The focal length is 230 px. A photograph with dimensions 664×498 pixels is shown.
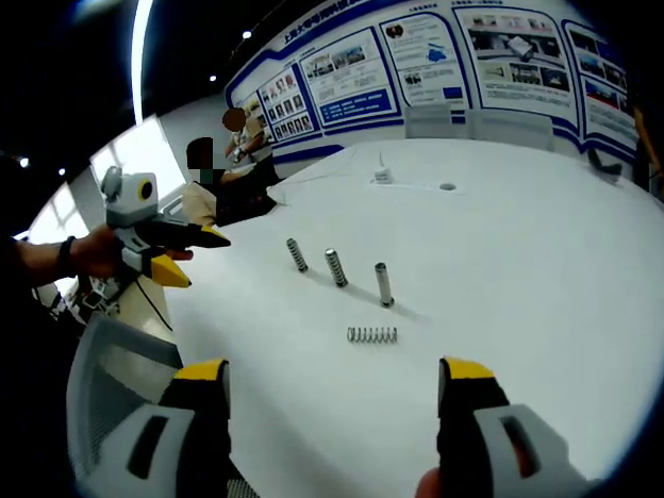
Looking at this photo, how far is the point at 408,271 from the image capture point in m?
0.281

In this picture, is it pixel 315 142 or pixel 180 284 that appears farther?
pixel 315 142

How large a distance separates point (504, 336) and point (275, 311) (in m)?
0.285

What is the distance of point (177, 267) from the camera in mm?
182

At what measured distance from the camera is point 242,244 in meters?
0.517

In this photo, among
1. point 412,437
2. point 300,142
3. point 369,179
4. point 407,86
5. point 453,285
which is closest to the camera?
point 412,437

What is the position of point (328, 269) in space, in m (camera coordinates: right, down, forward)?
(-0.006, 0.031, 0.336)

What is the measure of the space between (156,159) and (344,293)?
4.618 m

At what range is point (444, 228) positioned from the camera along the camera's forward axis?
1.089 feet

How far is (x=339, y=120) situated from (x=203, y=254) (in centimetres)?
252.2

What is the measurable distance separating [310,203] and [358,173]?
0.689 ft

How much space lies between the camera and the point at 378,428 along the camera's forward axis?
0.139m

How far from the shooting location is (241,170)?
2.049 meters

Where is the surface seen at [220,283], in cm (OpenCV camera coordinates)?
(-22.0, 6.7, 40.1)

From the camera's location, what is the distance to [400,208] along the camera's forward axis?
427 mm

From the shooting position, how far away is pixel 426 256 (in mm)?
294

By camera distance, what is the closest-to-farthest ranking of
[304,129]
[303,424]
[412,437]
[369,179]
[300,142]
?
[412,437]
[303,424]
[369,179]
[304,129]
[300,142]

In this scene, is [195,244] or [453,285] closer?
[453,285]

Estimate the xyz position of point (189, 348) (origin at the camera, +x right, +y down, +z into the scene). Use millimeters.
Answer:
(-225, 154, 275)

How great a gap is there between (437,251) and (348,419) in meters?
0.245

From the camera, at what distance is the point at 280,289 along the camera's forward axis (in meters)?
0.330

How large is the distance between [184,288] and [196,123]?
15.280 feet

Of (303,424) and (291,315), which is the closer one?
(303,424)
